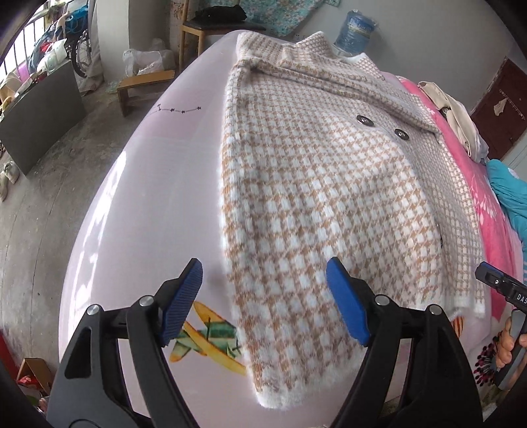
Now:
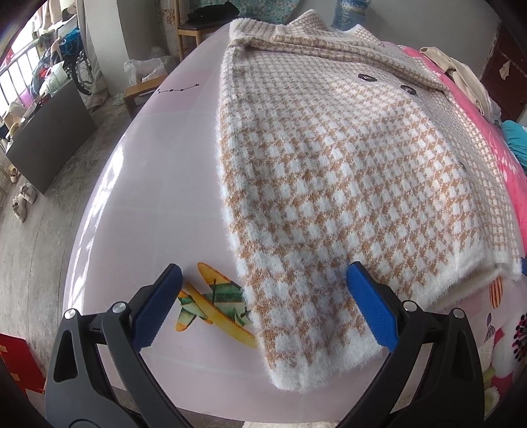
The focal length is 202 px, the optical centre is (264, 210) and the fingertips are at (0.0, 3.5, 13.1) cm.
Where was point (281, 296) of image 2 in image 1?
[268, 338]
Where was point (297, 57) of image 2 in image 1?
[300, 88]
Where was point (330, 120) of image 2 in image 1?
[325, 174]
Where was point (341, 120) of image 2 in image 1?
[335, 174]
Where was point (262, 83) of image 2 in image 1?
[264, 119]
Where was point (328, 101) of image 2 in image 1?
[325, 149]
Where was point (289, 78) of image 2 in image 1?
[291, 115]
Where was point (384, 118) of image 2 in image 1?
[375, 176]
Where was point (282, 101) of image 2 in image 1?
[282, 145]
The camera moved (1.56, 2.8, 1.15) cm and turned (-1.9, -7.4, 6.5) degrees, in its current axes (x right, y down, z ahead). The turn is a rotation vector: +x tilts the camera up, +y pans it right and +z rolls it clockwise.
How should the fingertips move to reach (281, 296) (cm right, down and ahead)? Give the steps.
In image 1: (268, 338)
Lens distortion: too large to triangulate
Depth by eye ≈ 8.3 cm
Right of the camera ≈ 0.7 cm
Down from the camera ≈ 3.8 cm
From the fingertips = (right, down, depth) − fingertips = (0.7, 3.8, 8.3) − (0.0, 3.5, 13.1) = (0.7, 0.3, -4.8) cm
Between the fingers? maybe
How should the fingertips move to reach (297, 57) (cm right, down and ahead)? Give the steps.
In image 1: (300, 88)
Lens distortion: too large to triangulate
Depth by eye ≈ 20.2 cm
Right of the camera ≈ 4.2 cm
Down from the camera ≈ -19.6 cm
From the fingertips = (right, down, depth) − fingertips = (4.2, -19.6, 20.2) − (0.0, 3.5, 13.1) = (4.2, -23.1, 7.1) cm
Between the fingers? no
